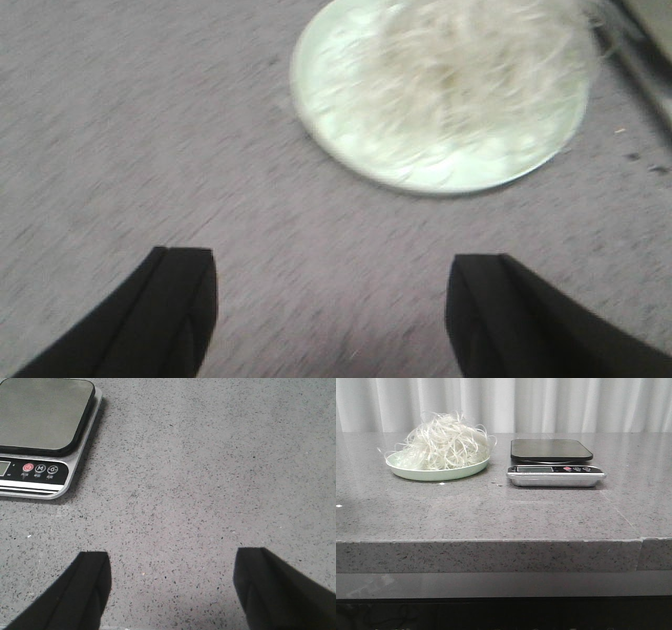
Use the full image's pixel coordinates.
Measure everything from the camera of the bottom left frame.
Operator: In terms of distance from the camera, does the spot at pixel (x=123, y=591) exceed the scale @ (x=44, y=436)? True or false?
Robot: false
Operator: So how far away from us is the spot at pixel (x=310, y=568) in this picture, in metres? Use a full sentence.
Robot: Looking through the camera, the spot at pixel (x=310, y=568) is about 0.265 metres away.
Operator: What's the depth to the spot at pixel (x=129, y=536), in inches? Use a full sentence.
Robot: Seen from the camera, the spot at pixel (x=129, y=536) lies at a depth of 11.0 inches.
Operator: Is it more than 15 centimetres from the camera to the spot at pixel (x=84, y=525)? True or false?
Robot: true
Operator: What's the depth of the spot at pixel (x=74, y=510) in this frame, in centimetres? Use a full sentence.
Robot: Relative to the camera, the spot at pixel (x=74, y=510) sits at a depth of 29.7 centimetres.
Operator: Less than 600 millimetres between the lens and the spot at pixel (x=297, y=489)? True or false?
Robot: true
